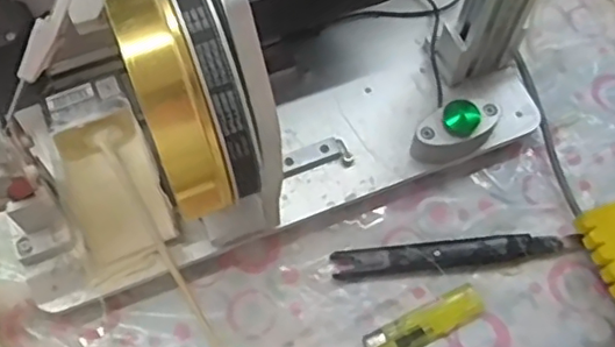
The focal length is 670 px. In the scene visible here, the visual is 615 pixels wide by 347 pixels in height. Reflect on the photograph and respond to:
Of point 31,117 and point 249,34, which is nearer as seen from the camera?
point 249,34

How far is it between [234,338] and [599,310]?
22.7 cm

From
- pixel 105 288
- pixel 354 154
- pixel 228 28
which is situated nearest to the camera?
pixel 228 28

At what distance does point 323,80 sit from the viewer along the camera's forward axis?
1.499 ft

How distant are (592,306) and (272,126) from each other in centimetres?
25.3

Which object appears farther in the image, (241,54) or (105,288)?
(105,288)

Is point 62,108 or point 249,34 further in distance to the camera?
point 62,108

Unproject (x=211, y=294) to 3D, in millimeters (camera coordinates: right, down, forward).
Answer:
(-61, 75, 417)

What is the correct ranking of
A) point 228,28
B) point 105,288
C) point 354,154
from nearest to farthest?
1. point 228,28
2. point 105,288
3. point 354,154

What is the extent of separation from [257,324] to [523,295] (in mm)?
169

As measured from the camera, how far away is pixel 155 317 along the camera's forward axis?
0.411 m

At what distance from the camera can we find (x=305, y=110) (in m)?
0.453

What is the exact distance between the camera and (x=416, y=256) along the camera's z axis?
1.374ft

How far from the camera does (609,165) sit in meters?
0.455

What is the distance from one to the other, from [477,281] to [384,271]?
59mm

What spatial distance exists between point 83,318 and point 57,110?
0.421 feet

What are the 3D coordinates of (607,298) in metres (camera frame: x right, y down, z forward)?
(0.186, 0.077, 0.415)

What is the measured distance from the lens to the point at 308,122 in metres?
0.450

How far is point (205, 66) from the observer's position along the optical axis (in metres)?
0.258

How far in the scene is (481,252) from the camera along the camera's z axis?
16.75 inches

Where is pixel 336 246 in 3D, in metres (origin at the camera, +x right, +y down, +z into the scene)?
(0.019, 0.047, 0.433)

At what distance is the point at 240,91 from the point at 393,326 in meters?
0.205

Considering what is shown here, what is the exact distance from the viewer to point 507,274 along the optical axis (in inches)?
16.87
